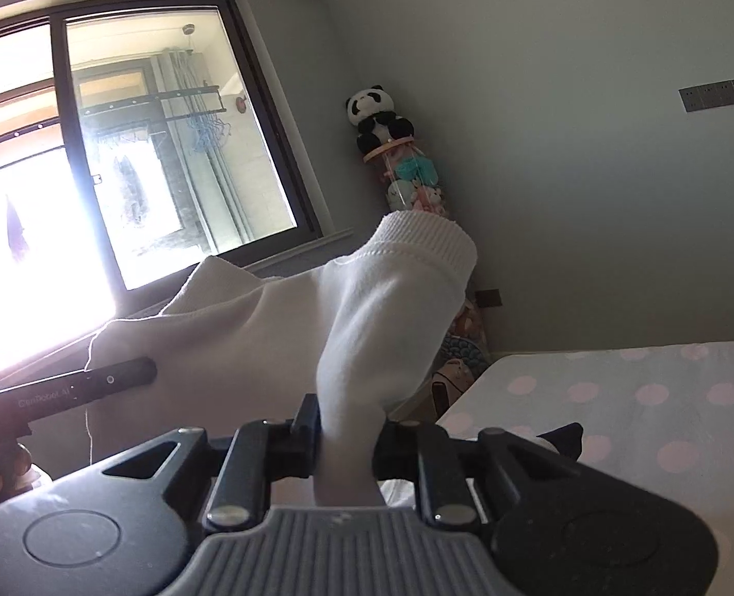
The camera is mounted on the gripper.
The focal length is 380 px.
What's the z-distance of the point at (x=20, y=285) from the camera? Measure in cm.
Seen from the camera, the point at (x=20, y=285) lies at a depth of 89.7 cm.

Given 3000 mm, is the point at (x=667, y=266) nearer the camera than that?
Yes

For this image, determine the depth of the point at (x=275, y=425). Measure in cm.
In camera coordinates, the point at (x=275, y=425) has a depth of 9.3 cm.

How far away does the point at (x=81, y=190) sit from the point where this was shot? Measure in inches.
The point at (x=81, y=190) is at a depth of 39.4 in.

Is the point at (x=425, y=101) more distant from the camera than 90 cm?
Yes

